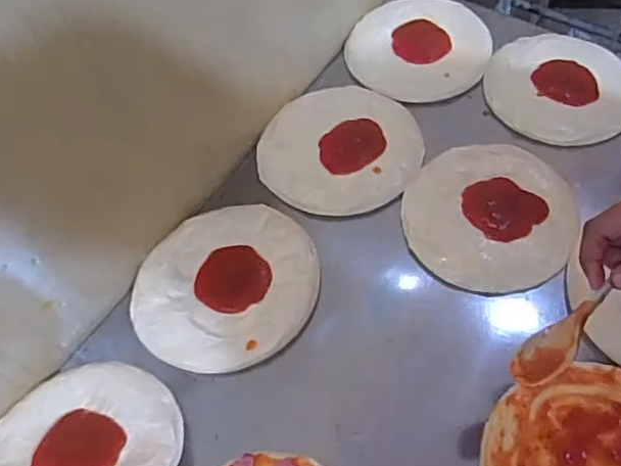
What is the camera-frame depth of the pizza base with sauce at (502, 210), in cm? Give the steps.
Edge pixels: (400, 218), (580, 218)
Real span parallel to the image plane ≈ 20.7 cm
Span in the image = 580 − 400 = 180 px
Focal length ≈ 580 px
Depth = focal length × real span ÷ span in the image = 580 × 20.7 ÷ 180 = 66.7 cm
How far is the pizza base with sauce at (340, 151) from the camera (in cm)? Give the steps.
Edge pixels: (255, 150), (425, 150)
Real span parallel to the image plane ≈ 21.4 cm
Span in the image = 425 − 255 = 170 px
Depth = focal length × real span ÷ span in the image = 580 × 21.4 ÷ 170 = 73.0 cm
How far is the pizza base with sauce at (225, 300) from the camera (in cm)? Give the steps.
Edge pixels: (132, 289), (320, 289)
Real span parallel to the image plane ≈ 20.4 cm
Span in the image = 320 − 132 = 188 px
Depth = focal length × real span ÷ span in the image = 580 × 20.4 ÷ 188 = 62.9 cm
